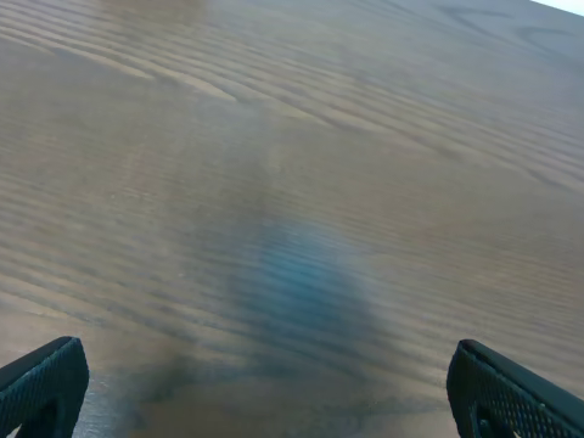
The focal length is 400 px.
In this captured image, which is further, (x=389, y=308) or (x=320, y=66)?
(x=320, y=66)

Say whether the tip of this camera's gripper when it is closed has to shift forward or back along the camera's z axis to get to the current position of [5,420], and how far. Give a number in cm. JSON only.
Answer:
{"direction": "back", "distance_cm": 3.1}

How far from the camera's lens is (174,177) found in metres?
0.240

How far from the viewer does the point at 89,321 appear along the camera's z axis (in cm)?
18.2

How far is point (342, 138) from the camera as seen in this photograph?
298mm

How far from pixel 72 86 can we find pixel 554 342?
34.8 cm

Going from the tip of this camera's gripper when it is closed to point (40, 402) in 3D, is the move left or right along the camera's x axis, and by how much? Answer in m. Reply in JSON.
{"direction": "left", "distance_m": 0.042}

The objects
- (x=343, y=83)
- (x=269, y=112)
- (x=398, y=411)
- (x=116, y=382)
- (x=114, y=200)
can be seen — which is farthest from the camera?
(x=343, y=83)

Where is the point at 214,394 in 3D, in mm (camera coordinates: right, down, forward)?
(-36, 81, 180)

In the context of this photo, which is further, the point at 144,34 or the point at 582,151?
the point at 582,151

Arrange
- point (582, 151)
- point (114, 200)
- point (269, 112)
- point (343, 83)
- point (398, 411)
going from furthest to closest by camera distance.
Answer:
point (582, 151) → point (343, 83) → point (269, 112) → point (114, 200) → point (398, 411)

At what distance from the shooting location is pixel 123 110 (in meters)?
0.259

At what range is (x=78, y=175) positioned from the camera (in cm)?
22.3

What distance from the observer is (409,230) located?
0.265m

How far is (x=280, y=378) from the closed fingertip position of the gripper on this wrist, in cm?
10.6

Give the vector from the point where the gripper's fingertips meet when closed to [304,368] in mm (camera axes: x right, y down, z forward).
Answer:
(14, 41, 103)

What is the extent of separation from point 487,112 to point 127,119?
1.010 ft

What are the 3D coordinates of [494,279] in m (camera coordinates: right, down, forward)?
(0.129, 0.039, 0.261)

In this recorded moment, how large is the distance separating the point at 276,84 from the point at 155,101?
0.097 metres

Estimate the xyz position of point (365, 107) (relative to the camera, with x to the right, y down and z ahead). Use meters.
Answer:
(0.059, -0.091, 0.326)

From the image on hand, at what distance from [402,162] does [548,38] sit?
1.120 ft

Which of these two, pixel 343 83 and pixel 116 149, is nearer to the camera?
pixel 116 149

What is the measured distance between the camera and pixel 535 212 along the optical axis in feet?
1.006

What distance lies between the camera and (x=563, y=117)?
1.301 ft

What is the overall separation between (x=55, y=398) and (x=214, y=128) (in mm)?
217

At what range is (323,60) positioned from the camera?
34.9 centimetres

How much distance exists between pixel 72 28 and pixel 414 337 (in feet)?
1.068
